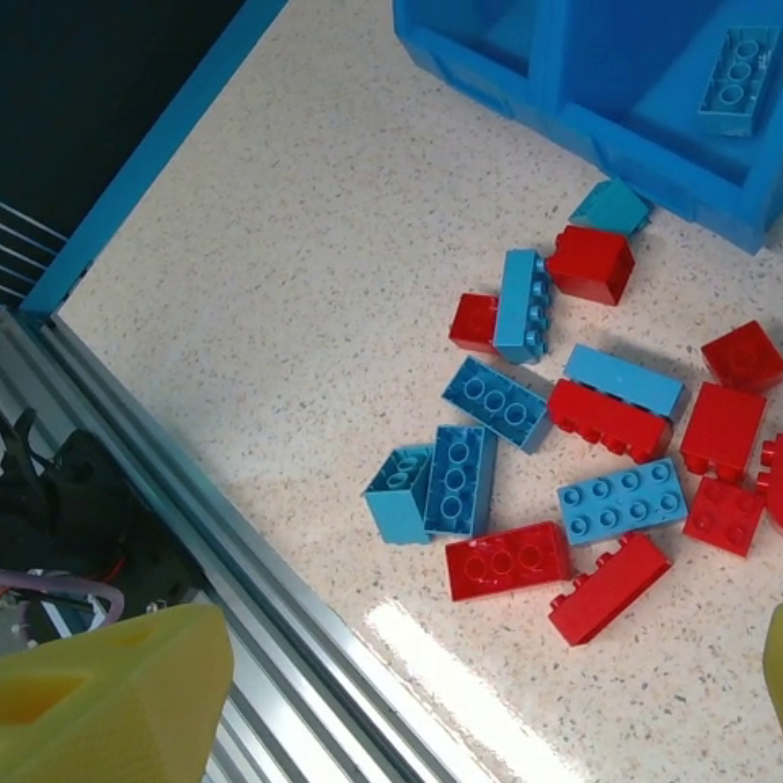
Which sideways direction should the gripper take to line up with the light blue brick seen at 738,75? Format: JSON
=> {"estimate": "right"}
If the light blue brick seen at 738,75 were picked up and set down at the aluminium rail seen at 207,539, which way would it have moved across the image: left or right? Format: JSON
=> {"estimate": "left"}
To reach the aluminium rail seen at 207,539 in this image, which way should the light blue brick seen at 738,75 go vertically? Format: JSON
=> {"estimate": "down"}
